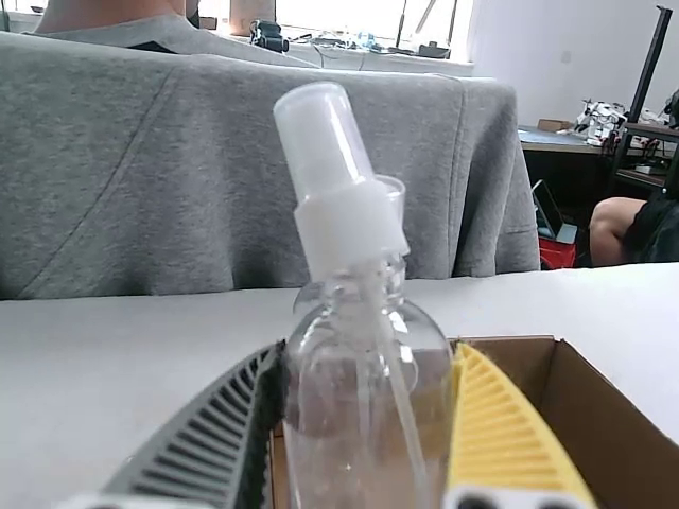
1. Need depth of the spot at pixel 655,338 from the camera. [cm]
~37.3 centimetres
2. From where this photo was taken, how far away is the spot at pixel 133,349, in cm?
~30.7 centimetres
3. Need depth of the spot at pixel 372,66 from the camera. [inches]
~80.5 inches
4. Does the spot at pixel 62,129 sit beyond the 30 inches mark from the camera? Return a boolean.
False
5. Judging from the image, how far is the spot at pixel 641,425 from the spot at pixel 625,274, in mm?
~333 millimetres
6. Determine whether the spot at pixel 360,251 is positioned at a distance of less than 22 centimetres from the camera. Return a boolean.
True
